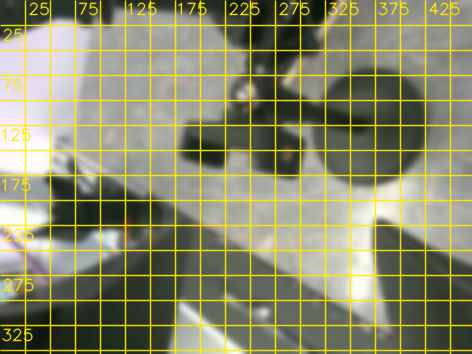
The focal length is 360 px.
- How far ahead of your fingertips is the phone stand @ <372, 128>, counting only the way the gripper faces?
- Estimated 16.7 centimeters.
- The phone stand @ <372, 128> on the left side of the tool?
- no
